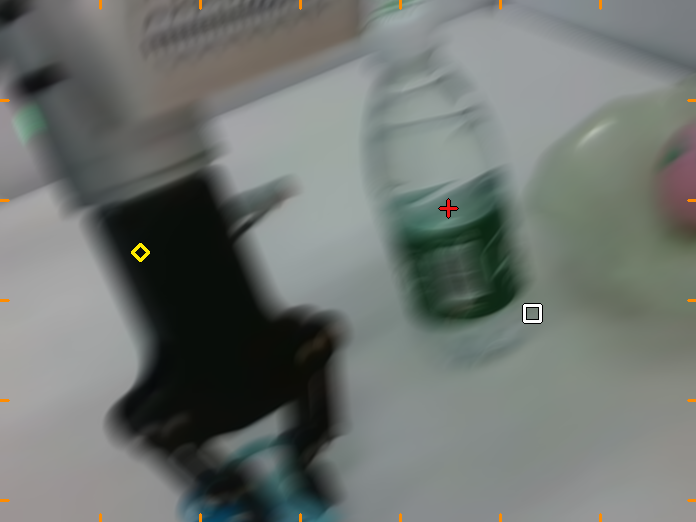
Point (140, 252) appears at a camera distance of 12.8 inches.
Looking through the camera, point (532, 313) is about 20.5 inches away.
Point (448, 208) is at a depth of 17.6 inches.
